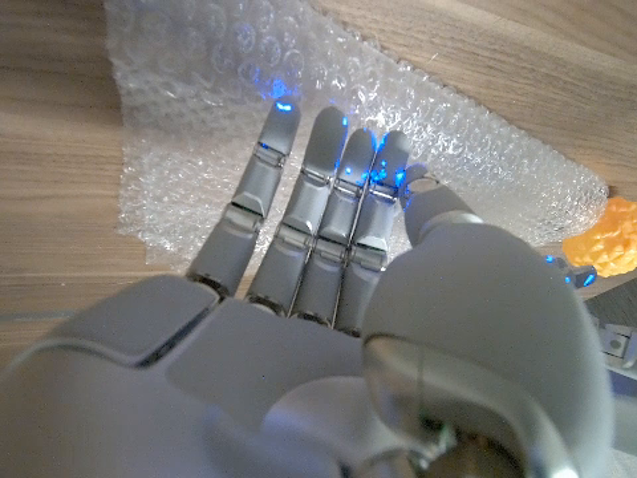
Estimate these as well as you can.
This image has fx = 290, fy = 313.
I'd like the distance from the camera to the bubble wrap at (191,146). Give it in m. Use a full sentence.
By my estimate, the bubble wrap at (191,146) is 0.207 metres from the camera.

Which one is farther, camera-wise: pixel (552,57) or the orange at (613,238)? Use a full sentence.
As for pixel (552,57) and the orange at (613,238), the farther away is the orange at (613,238).

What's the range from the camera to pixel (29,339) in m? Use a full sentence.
Pixel (29,339) has a depth from the camera of 0.406 metres.

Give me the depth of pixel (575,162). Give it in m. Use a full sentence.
Pixel (575,162) lies at roughly 0.282 metres from the camera.

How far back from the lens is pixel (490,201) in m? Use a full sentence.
The camera is separated from pixel (490,201) by 0.272 metres.

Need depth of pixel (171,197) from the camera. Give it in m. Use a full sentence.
Pixel (171,197) appears at a camera distance of 0.241 metres.

